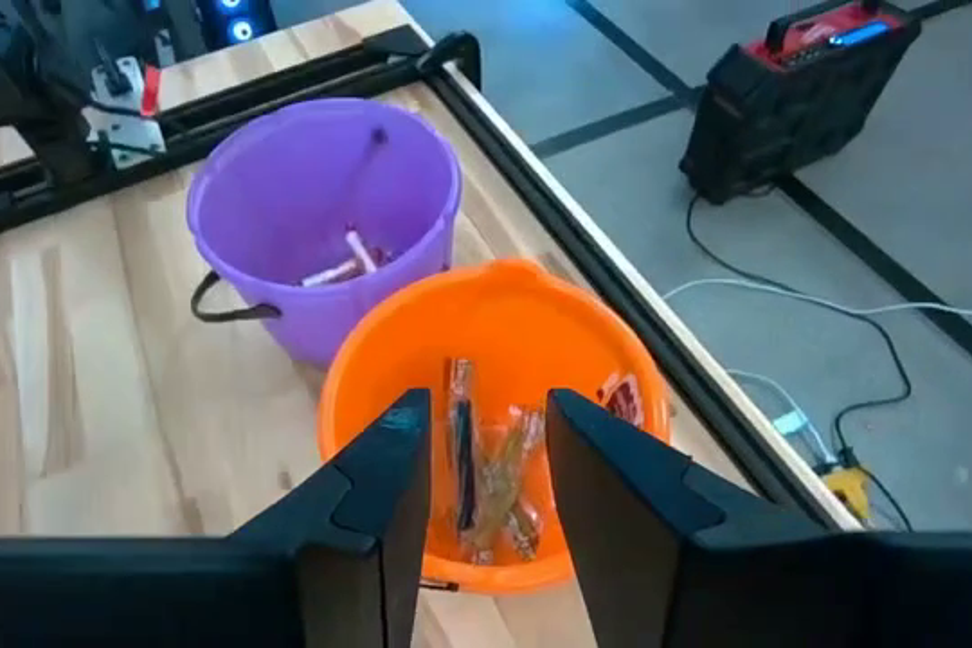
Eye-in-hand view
Could you tell me the side and height adjustment to line the gripper up with the purple bucket at (x=335, y=164)?
A. 10 centimeters right, 1 centimeter up
B. 10 centimeters left, 1 centimeter up
B. 10 centimeters left, 1 centimeter up
Is the gripper's aim off the orange bucket at (x=499, y=315) by no more than 3 centimeters?
A. Yes
B. No
B. No
How far forward until the jaws are level with the purple bucket at (x=335, y=164)?
A. 82 centimeters
B. 38 centimeters
B. 38 centimeters
Say the depth of the orange bucket at (x=499, y=315).
A. 34 centimeters
B. 49 centimeters
A. 34 centimeters
